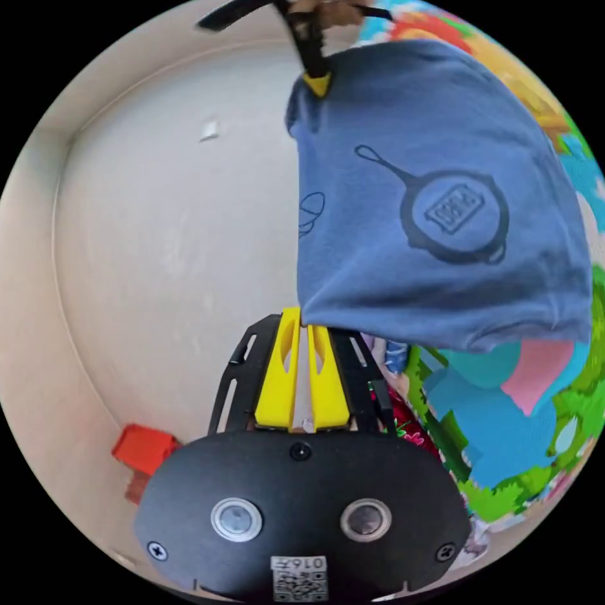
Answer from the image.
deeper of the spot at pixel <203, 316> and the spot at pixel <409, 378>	The spot at pixel <203, 316>.
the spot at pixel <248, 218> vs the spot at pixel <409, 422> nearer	The spot at pixel <409, 422>.
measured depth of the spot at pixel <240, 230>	83 centimetres.
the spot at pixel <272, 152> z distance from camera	74 centimetres.
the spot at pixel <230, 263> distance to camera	87 centimetres.
